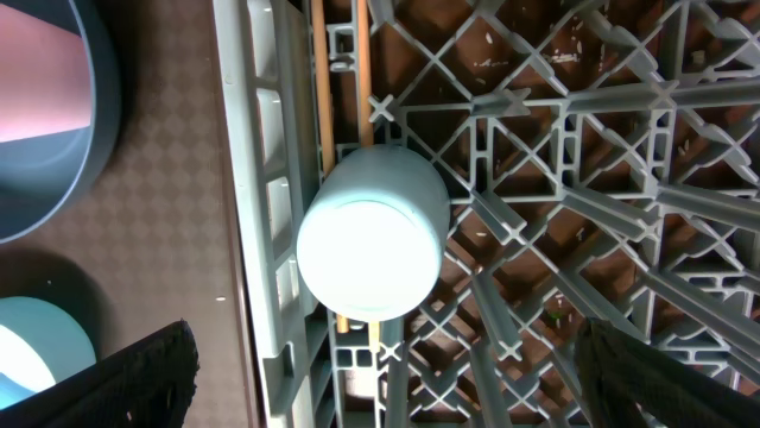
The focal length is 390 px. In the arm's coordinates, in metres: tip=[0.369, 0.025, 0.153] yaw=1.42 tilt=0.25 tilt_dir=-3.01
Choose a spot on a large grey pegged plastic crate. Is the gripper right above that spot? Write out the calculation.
Large grey pegged plastic crate: pixel (310, 356)
Going straight down, the gripper lands at: (386, 276)
Offset right in the picture ≈ -0.047 m
Offset up in the picture ≈ -0.073 m
Picture right, in the arm's axes = (cos(yaw), sin(yaw)) = (cos(1.42), sin(1.42)) = (0.150, 0.989)
Picture up, in the arm's axes = (-sin(yaw), cos(yaw)) = (-0.989, 0.150)
Move = offset right × picture right + offset up × picture up = -0.047 × (0.150, 0.989) + (-0.073) × (-0.989, 0.150) = (0.065, -0.057) m
Target = tip + move = (0.369, 0.025) + (0.065, -0.057) = (0.434, -0.032) m
Distance to move = √(0.065² + (-0.057)²) = 0.086 m
Lined up (within 0.02 m)? 0.086 ≥ 0.02, so no
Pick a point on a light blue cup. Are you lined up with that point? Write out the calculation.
Light blue cup: pixel (45, 345)
Going straight down, the gripper lands at: (386, 276)
Offset right in the picture ≈ -0.229 m
Offset up in the picture ≈ -0.084 m
Picture right, in the arm's axes = (cos(yaw), sin(yaw)) = (cos(1.42), sin(1.42)) = (0.150, 0.989)
Picture up, in the arm's axes = (-sin(yaw), cos(yaw)) = (-0.989, 0.150)
Move = offset right × picture right + offset up × picture up = -0.229 × (0.150, 0.989) + (-0.084) × (-0.989, 0.150) = (0.049, -0.239) m
Target = tip + move = (0.369, 0.025) + (0.049, -0.239) = (0.418, -0.214) m
Distance to move = √(0.049² + (-0.239)²) = 0.244 m
Lined up (within 0.02 m)? 0.244 ≥ 0.02, so no
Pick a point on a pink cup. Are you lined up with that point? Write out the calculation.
Pink cup: pixel (45, 96)
Going straight down, the gripper lands at: (386, 276)
Offset right in the picture ≈ -0.178 m
Offset up in the picture ≈ 0.072 m
Picture right, in the arm's axes = (cos(yaw), sin(yaw)) = (cos(1.42), sin(1.42)) = (0.150, 0.989)
Picture up, in the arm's axes = (-sin(yaw), cos(yaw)) = (-0.989, 0.150)
Move = offset right × picture right + offset up × picture up = -0.178 × (0.150, 0.989) + 0.072 × (-0.989, 0.150) = (-0.098, -0.165) m
Target = tip + move = (0.369, 0.025) + (-0.098, -0.165) = (0.271, -0.140) m
Distance to move = √((-0.098)² + (-0.165)²) = 0.192 m
Lined up (within 0.02 m)? 0.192 ≥ 0.02, so no
